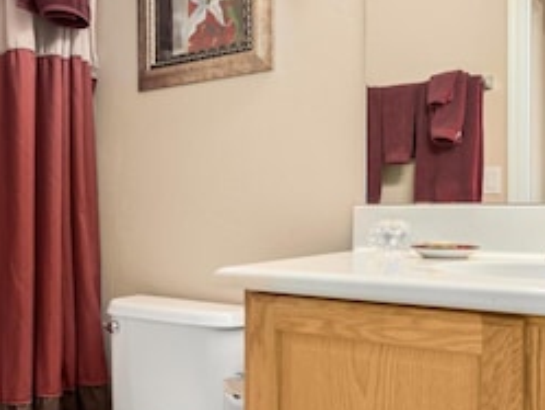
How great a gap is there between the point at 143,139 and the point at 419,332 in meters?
1.14

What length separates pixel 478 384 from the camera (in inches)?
33.4

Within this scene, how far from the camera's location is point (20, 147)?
1565 millimetres

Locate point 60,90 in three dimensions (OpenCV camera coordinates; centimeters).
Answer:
(-58, -31, 167)

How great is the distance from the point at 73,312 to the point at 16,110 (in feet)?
1.85

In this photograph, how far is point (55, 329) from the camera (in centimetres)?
162

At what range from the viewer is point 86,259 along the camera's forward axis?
5.70ft

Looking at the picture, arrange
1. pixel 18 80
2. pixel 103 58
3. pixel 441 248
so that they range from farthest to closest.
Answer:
pixel 103 58
pixel 18 80
pixel 441 248

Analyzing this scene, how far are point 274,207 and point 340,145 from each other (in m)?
0.22

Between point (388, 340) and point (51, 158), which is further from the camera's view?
point (51, 158)

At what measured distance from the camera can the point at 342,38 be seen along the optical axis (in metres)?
1.51

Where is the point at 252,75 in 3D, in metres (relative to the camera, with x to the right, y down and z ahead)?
(-0.06, -0.32, 1.62)

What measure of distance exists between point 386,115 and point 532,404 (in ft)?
2.59

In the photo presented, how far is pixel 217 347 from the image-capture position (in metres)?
1.45

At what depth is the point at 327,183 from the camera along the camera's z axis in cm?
153

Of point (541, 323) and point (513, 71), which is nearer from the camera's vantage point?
point (541, 323)

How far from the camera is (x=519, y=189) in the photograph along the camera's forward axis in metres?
1.36

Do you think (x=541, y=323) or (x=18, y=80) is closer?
(x=541, y=323)

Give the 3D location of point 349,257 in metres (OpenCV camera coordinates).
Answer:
(0.14, 0.10, 1.27)

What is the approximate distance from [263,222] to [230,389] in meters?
0.42

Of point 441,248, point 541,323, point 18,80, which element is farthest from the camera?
point 18,80

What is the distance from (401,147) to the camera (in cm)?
146

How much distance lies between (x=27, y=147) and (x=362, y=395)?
108 cm
